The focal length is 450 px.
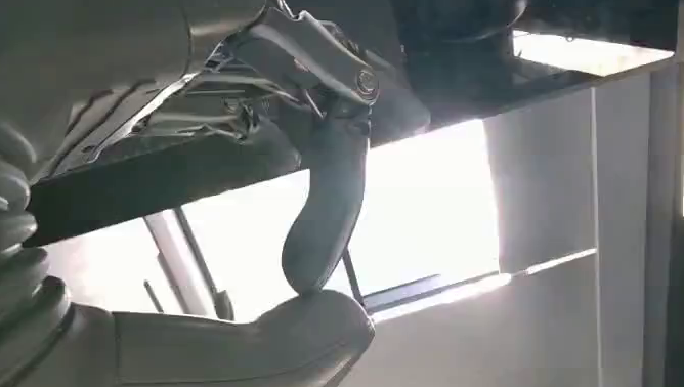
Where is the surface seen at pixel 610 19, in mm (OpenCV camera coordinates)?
(227, -147, 380)

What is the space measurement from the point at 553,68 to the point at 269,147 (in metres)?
0.251

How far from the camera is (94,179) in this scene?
315 millimetres

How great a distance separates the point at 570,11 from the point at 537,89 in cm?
6.7

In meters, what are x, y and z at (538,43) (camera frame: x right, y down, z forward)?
(0.162, -0.125, 0.372)

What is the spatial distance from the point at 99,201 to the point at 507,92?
33.5 centimetres

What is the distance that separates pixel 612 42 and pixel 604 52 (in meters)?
0.011

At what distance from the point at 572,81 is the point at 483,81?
0.280ft

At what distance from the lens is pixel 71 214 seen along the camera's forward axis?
1.051ft

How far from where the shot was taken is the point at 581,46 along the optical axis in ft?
1.254

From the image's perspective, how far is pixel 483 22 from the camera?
35.6cm

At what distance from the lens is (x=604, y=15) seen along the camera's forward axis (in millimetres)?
378

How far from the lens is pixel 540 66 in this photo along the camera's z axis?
378 millimetres

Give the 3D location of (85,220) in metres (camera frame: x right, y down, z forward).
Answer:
(-0.191, 0.020, 0.323)

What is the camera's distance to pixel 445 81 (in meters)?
0.363

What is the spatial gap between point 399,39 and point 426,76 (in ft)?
0.120

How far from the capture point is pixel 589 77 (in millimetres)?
393

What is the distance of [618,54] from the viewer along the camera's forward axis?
393 millimetres
